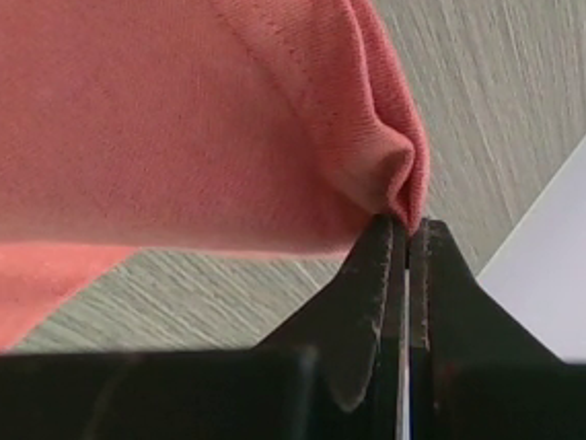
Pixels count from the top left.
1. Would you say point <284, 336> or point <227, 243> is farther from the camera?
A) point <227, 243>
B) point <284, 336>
A)
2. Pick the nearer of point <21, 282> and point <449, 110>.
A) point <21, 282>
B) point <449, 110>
A)
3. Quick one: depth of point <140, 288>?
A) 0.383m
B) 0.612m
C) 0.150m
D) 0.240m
D)
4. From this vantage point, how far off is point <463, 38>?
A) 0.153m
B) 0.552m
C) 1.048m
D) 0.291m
D)
